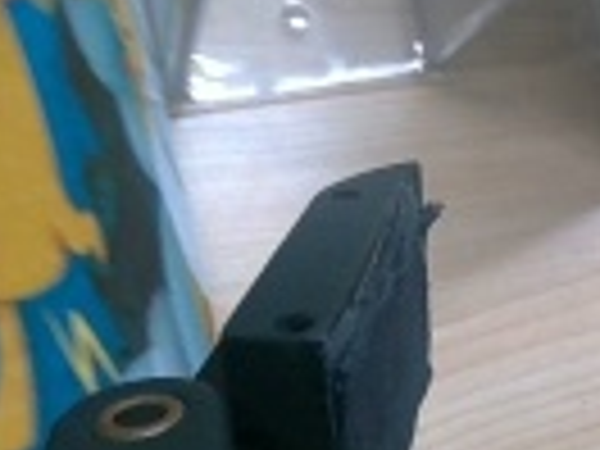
As for the spot at (406, 129) and the spot at (56, 406), the farther away is the spot at (406, 129).
The spot at (434, 311) sits 30.3 cm from the camera.
Measured from the camera, the spot at (311, 152) is 30.4 cm away.
The camera is separated from the spot at (334, 84) by 30.8 cm.
Along the camera's viewing axis, the spot at (438, 165) is 31.1 cm out.
